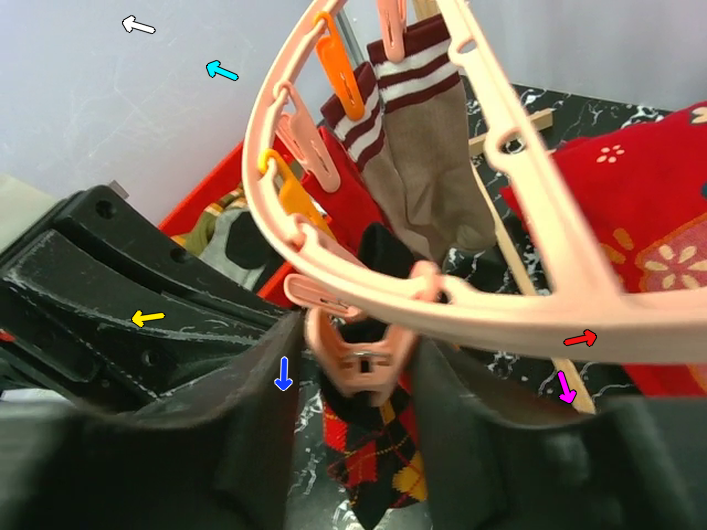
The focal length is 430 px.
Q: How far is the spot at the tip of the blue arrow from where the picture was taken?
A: 10.4 centimeters from the camera.
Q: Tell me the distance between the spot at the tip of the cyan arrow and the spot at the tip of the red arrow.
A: Just about 76.8 centimeters.
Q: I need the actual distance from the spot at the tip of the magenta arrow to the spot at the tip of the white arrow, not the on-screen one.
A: Approximately 74.1 centimeters.
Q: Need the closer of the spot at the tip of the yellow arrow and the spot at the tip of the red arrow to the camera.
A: The spot at the tip of the red arrow, I think.
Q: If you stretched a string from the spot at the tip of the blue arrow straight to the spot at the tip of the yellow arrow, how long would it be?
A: The distance is about 8.0 centimeters.
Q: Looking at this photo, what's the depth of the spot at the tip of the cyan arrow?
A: 70.7 centimeters, roughly.
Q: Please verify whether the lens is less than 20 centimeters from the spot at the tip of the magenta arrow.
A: Nope
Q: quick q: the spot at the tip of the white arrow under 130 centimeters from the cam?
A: Yep
